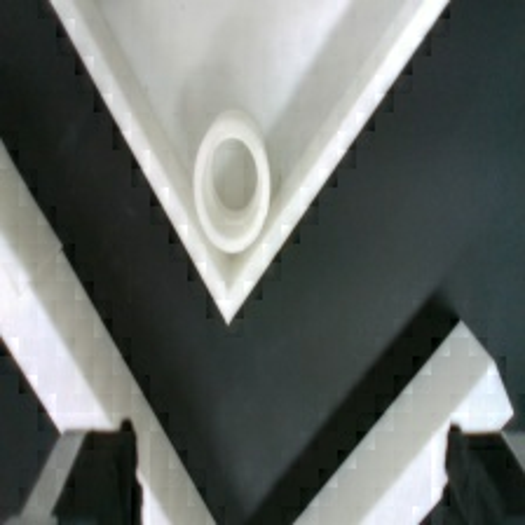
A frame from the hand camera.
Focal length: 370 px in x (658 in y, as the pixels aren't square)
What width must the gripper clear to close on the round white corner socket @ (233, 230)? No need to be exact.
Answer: It's about 3 cm across.
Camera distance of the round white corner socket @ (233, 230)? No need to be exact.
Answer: 16 cm from the camera.
